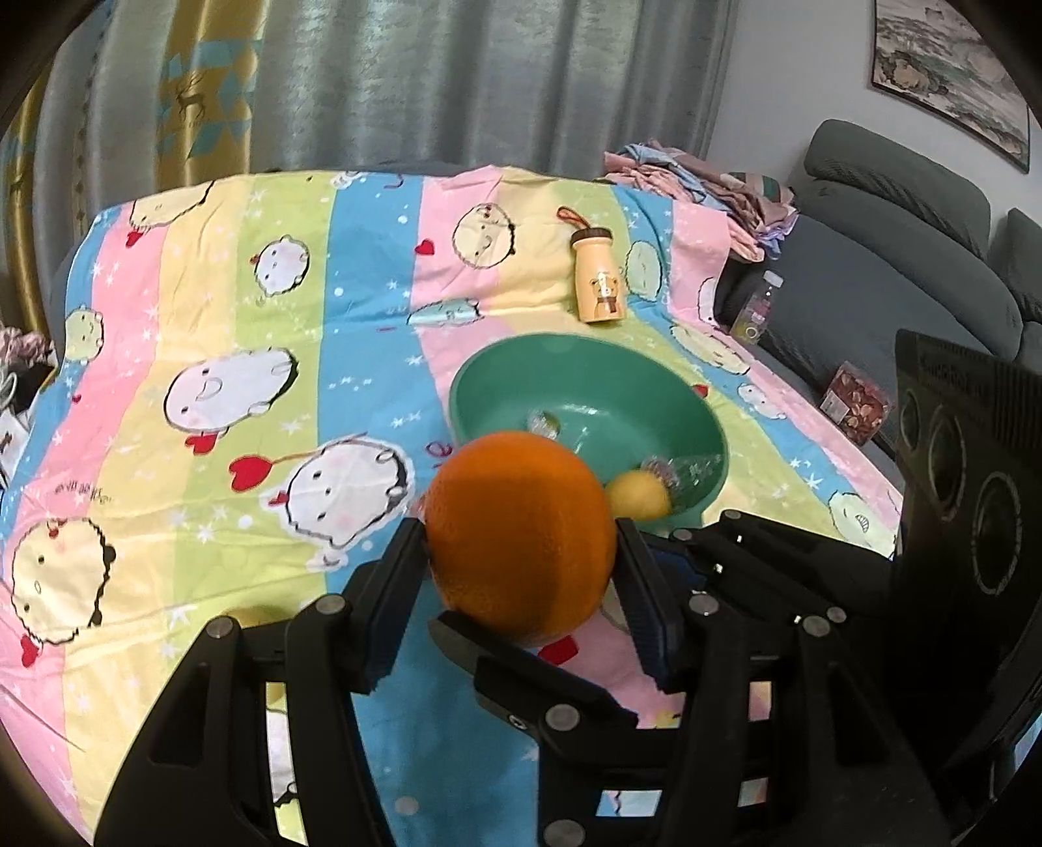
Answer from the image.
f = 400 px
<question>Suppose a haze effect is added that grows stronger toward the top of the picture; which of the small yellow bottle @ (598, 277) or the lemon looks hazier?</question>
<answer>The small yellow bottle.</answer>
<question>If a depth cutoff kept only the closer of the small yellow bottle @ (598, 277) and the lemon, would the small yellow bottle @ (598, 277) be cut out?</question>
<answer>Yes.</answer>
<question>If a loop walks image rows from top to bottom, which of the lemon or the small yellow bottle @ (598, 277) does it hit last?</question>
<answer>The lemon.</answer>
